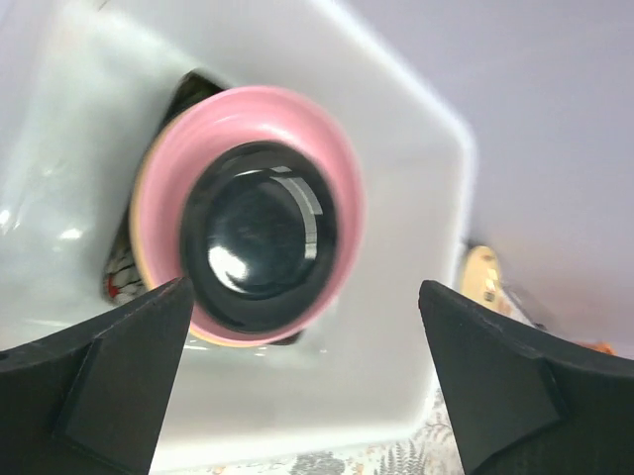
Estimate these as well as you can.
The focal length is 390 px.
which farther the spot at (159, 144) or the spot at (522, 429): the spot at (159, 144)
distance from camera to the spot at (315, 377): 39.8 cm
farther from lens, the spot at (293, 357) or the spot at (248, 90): the spot at (293, 357)
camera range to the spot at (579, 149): 41.0 cm
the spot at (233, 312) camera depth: 29.4 cm
